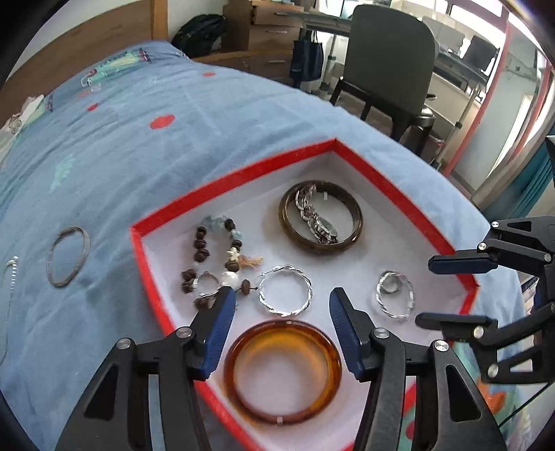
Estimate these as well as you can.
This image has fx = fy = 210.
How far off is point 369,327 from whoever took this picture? 0.079 m
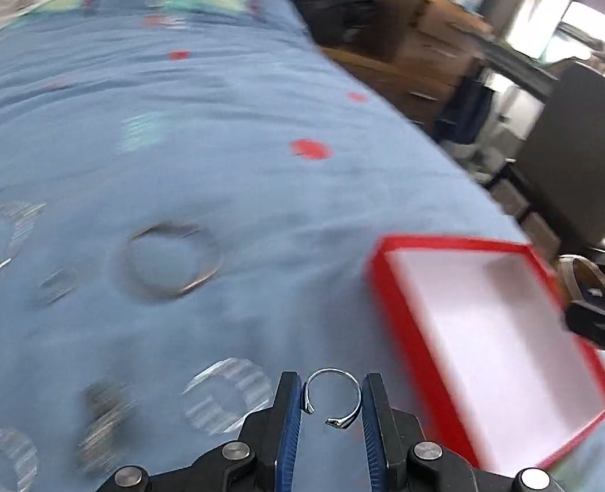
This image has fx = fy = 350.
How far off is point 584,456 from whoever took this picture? 0.199 m
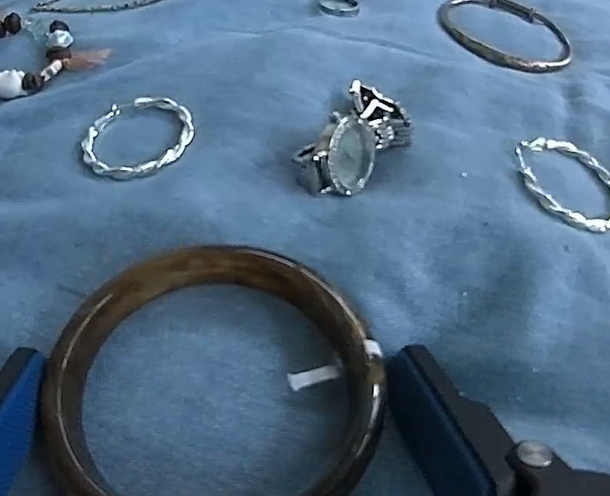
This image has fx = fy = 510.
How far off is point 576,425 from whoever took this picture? 0.097 m
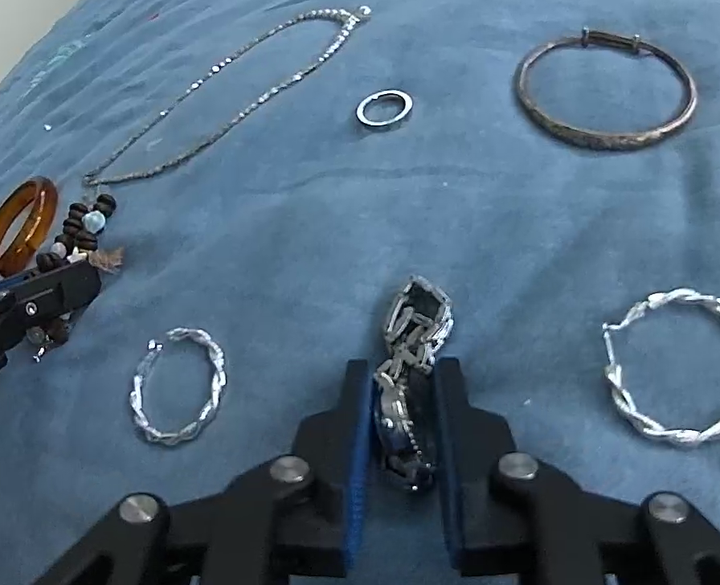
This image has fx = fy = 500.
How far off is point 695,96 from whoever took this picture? 0.137 m
